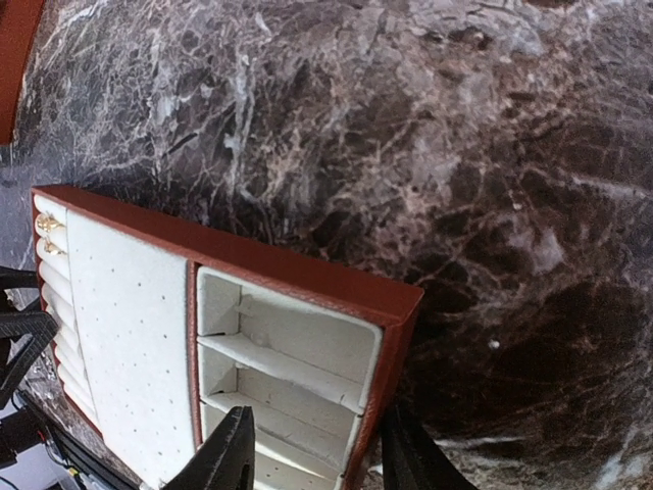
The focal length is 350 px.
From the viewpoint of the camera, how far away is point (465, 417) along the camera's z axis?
8.8 centimetres

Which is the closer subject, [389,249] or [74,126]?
[389,249]

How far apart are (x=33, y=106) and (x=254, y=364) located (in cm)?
27.2

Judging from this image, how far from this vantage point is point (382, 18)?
79 millimetres

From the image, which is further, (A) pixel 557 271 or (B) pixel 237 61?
(B) pixel 237 61

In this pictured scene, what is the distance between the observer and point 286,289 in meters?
0.080

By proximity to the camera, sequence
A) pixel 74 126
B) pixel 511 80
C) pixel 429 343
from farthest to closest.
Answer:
pixel 74 126, pixel 429 343, pixel 511 80

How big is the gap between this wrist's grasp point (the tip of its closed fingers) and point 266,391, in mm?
18

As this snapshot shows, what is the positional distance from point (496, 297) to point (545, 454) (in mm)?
55

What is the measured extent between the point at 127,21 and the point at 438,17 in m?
0.143

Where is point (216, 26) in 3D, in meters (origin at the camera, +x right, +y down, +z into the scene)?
(-0.035, -0.078, 0.104)

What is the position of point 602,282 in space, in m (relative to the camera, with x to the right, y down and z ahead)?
(0.070, 0.009, 0.065)

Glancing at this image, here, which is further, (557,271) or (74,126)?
(74,126)

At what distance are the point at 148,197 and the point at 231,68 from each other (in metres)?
0.064

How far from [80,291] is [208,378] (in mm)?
86

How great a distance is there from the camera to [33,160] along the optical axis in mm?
205

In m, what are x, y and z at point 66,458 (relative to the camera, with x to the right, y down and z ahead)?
(-0.368, 0.313, 0.356)

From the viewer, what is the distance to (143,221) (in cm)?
11.6

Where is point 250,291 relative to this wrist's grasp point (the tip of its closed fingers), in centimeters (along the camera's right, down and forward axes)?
(-1.9, -3.9, 0.2)

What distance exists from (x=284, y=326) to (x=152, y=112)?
0.102 metres

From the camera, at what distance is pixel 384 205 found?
0.089m

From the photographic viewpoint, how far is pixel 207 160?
11.5 centimetres

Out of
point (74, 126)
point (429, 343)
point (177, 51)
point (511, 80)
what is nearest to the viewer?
point (511, 80)

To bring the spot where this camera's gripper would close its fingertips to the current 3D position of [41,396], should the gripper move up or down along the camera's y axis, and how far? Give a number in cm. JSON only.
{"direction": "down", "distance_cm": 15.0}

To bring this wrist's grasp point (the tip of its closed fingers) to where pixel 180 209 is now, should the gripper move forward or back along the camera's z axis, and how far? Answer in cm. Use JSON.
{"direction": "forward", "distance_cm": 3.2}

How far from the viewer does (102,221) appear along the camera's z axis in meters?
0.116

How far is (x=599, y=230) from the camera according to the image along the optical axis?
2.53 inches
